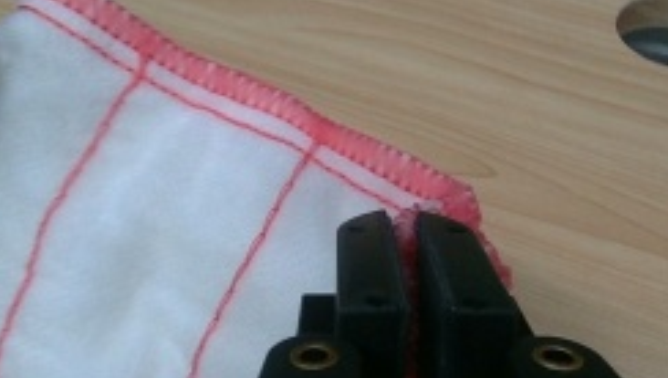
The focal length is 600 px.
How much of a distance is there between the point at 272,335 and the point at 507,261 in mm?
105

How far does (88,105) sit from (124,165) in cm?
1.6

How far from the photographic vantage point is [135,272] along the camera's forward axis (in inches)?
4.43

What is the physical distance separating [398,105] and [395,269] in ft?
0.513

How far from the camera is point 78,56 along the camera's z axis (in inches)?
5.02

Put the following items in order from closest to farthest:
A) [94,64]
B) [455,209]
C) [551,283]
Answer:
[455,209]
[94,64]
[551,283]

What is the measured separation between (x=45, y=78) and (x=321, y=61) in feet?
0.463

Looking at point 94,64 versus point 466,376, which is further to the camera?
point 94,64

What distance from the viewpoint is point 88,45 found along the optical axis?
0.129 m

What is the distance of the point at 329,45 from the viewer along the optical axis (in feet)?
0.849

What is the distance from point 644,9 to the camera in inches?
10.24

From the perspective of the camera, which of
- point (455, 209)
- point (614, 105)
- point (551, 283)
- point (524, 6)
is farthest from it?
point (524, 6)

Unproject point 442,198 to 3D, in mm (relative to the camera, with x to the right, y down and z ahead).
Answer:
(19, 2, 102)

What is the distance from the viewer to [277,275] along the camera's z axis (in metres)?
0.102

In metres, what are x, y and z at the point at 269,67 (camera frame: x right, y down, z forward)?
(-0.027, -0.050, 0.253)

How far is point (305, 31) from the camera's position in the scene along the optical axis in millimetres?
267

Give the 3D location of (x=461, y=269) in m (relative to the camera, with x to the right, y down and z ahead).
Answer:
(0.017, 0.011, 0.080)

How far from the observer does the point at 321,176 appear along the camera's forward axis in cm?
10.9

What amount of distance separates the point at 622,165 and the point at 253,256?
149mm

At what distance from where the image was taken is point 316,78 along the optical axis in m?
0.246

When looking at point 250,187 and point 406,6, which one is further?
point 406,6

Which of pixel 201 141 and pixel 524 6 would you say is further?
pixel 524 6

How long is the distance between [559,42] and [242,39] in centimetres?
13.4
